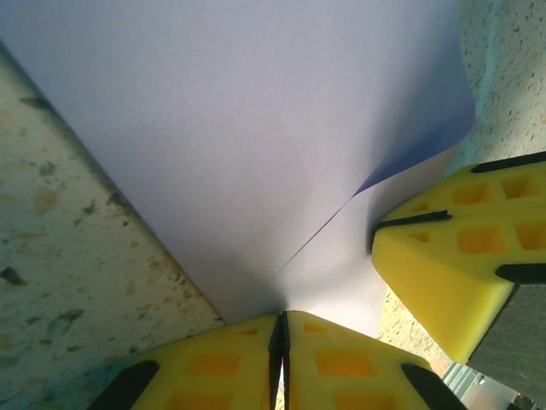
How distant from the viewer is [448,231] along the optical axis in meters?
0.090

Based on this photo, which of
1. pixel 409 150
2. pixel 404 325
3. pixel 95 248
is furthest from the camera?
pixel 404 325

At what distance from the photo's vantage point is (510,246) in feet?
0.258

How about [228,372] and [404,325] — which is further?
[404,325]

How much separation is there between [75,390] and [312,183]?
6.5 cm

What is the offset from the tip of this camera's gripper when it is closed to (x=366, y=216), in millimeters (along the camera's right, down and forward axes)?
(27, -31, 8)

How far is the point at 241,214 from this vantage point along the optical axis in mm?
72

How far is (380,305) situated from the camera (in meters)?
0.129

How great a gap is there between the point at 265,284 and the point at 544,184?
0.264 feet

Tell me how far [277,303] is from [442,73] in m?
0.085

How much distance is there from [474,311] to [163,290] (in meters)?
0.072

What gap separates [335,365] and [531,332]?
4.7cm

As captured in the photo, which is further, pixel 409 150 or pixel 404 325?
pixel 404 325

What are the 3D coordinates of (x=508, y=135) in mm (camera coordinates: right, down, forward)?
(112, -33, 157)

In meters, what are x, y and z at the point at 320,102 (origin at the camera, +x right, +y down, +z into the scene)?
(0.011, -0.023, 0.076)

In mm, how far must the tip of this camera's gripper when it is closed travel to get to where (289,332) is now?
20

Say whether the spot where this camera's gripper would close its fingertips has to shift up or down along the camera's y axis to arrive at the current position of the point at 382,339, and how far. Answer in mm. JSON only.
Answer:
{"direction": "down", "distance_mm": 25}

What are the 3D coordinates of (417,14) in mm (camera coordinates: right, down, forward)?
(37, -49, 85)

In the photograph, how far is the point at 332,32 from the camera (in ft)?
0.232

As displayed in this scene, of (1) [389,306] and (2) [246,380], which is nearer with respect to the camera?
(2) [246,380]

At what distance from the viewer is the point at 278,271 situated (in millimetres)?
86

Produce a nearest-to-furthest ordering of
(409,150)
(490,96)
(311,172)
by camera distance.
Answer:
1. (311,172)
2. (409,150)
3. (490,96)

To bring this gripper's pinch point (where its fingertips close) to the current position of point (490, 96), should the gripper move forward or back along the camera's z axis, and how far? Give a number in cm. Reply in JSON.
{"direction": "forward", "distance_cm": 3.7}

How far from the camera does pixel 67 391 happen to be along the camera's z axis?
60 mm

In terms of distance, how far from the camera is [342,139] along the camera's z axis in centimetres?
8.4

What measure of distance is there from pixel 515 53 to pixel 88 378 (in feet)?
0.577

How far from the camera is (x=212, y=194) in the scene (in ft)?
0.215
